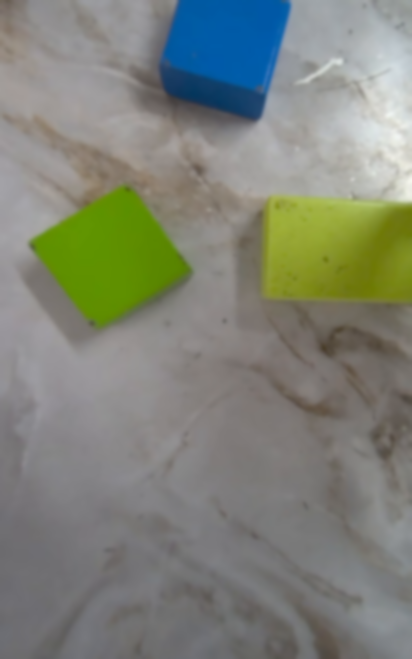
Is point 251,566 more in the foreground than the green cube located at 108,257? no
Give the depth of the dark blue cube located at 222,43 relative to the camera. Depth: 89 millimeters.
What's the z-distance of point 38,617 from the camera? It's roughly 122 millimeters from the lens.
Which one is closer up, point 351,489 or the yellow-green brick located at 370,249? the yellow-green brick located at 370,249
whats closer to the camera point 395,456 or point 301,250 Looks like point 301,250.
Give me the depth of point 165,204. The depth is 108 millimeters.
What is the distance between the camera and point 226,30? Its depth is about 88 millimeters.
